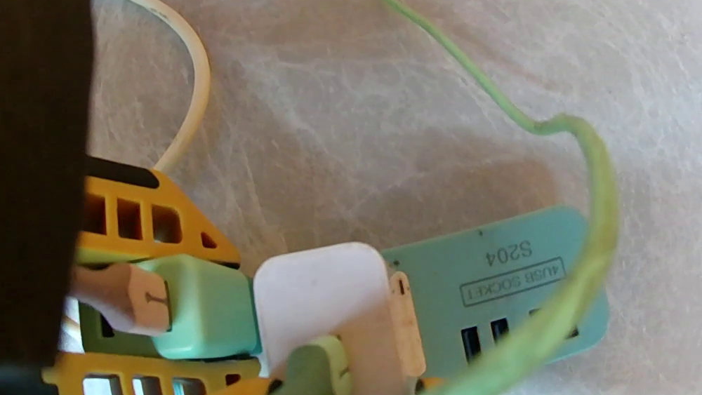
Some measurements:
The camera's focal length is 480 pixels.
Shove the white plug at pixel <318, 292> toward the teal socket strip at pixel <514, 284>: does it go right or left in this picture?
right
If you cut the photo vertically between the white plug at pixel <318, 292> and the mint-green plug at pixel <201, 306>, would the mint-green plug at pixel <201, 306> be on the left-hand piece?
yes
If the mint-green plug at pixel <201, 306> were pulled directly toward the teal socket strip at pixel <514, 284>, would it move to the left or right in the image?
right
